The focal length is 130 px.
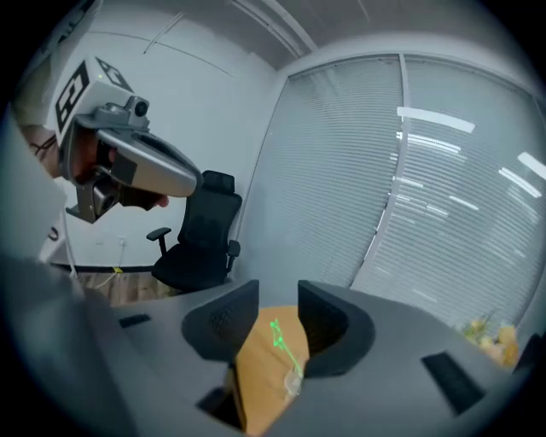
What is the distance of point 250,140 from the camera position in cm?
119.6

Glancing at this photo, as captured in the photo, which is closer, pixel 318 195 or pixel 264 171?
pixel 318 195

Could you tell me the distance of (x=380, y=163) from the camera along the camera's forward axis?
19.49 inches

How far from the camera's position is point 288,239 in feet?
2.85

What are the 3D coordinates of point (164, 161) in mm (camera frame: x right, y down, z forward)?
(-85, -43, 77)

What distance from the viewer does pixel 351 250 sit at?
0.60 m

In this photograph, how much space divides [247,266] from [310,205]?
2.717 ft

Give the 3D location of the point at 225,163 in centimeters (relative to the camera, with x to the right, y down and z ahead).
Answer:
(-46.3, -51.3, 113.4)

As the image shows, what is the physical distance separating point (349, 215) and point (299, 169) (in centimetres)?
44.1

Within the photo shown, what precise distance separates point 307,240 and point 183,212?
107.0cm

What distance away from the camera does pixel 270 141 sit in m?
1.02

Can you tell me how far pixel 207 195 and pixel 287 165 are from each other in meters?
0.70

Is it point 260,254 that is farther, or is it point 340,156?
point 260,254

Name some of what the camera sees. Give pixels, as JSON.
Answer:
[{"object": "small clear cup", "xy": [293, 384]}, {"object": "green star stick", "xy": [280, 337]}]

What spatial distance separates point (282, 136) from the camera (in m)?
0.93

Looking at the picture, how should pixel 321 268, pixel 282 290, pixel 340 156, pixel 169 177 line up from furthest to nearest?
pixel 282 290, pixel 321 268, pixel 340 156, pixel 169 177

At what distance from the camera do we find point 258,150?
44.03 inches

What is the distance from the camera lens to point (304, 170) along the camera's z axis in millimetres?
796
